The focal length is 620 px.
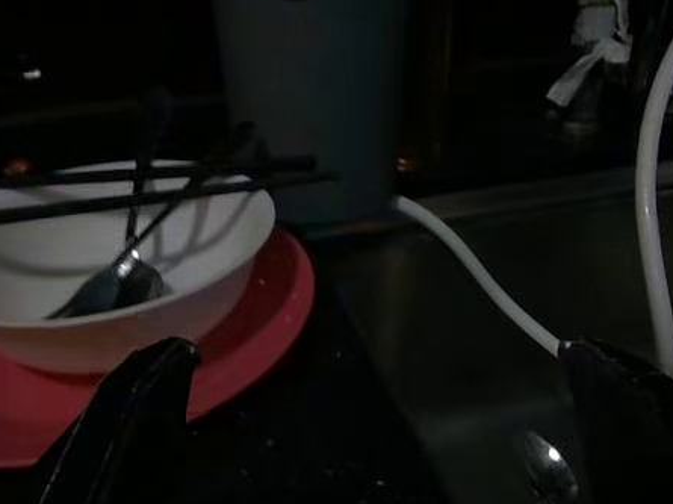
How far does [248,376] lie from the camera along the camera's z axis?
0.821 ft

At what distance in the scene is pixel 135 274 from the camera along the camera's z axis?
0.30 metres

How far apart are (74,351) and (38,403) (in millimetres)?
41

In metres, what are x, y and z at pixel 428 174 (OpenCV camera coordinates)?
(0.071, -0.059, 0.472)

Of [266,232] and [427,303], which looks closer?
[266,232]

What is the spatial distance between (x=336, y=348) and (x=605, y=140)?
356 mm

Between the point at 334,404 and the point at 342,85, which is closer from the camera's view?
the point at 334,404

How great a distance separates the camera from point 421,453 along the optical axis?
23.7 centimetres

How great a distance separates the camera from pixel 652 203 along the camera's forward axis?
1.143ft

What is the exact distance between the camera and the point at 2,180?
325 millimetres

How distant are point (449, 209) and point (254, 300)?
21.7 cm

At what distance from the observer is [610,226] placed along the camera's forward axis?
1.677ft

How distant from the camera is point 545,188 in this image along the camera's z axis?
0.49m

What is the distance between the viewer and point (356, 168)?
39.2cm

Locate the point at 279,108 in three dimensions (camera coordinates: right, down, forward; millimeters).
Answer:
(-33, -84, 364)

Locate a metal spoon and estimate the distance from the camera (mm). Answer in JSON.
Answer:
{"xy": [112, 282], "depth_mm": 297}

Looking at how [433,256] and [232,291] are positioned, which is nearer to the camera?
[232,291]

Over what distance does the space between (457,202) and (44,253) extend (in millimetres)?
294
